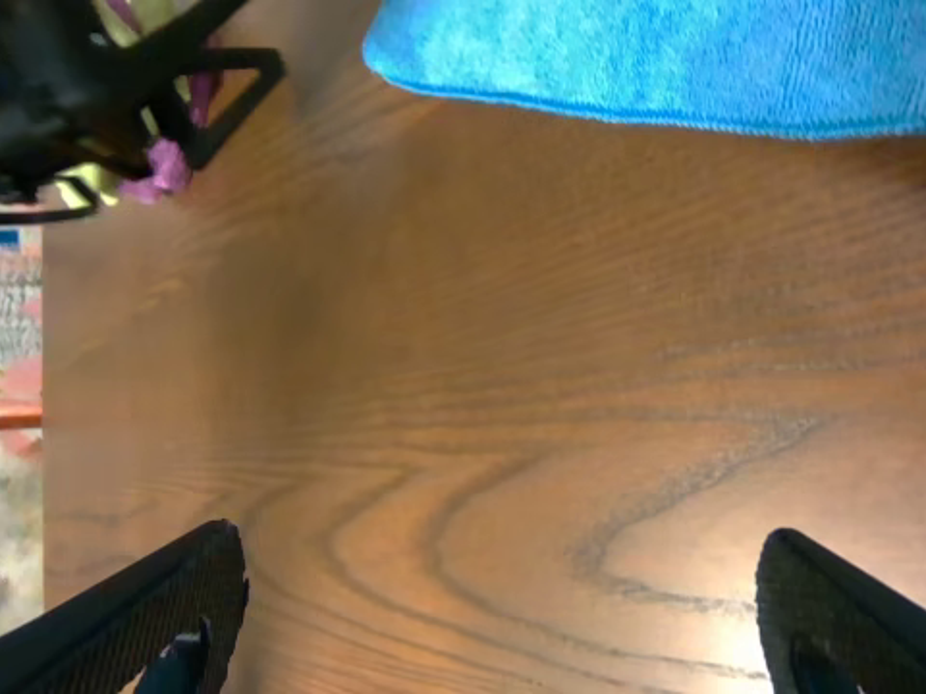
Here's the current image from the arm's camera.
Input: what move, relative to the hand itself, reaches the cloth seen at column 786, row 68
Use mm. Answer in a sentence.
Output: The TCP reaches the cloth seen at column 786, row 68 after a tool-frame translation of 89 mm to the right, 69 mm up and 139 mm forward.
